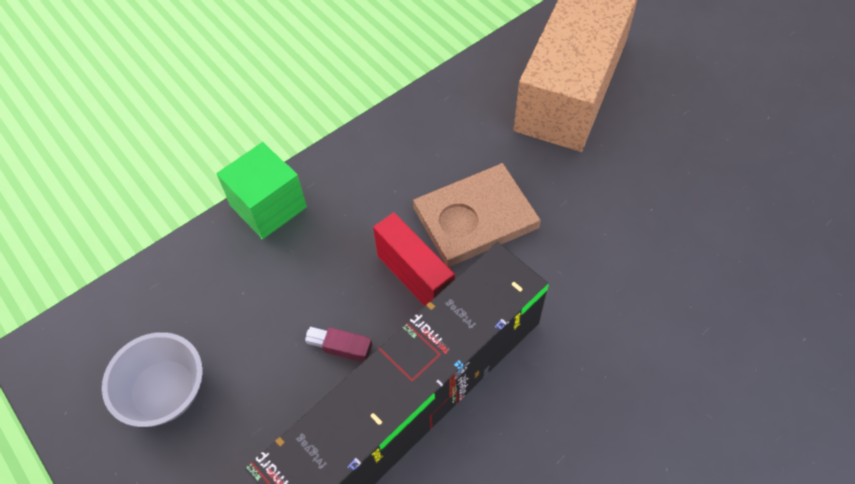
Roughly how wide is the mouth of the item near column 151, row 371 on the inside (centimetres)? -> 6.6 cm
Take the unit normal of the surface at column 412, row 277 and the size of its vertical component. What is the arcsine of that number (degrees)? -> 0°
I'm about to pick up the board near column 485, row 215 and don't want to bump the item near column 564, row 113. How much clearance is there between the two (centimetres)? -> 4.7 cm
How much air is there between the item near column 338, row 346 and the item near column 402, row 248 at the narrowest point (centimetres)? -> 5.3 cm
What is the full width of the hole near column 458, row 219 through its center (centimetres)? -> 3.4 cm
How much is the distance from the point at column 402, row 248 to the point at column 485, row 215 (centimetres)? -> 9.3 cm
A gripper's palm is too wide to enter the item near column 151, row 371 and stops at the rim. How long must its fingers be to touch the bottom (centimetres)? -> 2.4 cm
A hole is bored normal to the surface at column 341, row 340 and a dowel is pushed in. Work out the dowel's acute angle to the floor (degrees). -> 90°
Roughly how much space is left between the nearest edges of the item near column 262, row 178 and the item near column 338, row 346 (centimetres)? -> 10.1 cm
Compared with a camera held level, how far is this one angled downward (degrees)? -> 59°
